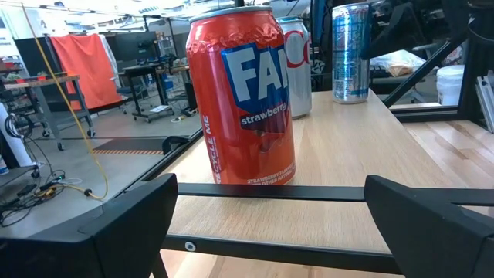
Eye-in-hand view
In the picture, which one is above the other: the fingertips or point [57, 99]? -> Point [57, 99] appears above the fingertips in the picture.
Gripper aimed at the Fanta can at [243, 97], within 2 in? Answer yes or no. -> yes
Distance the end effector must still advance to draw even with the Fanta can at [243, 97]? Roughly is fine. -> 8 cm in the pointing direction.
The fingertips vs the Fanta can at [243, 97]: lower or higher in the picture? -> The fingertips are lower in the picture.
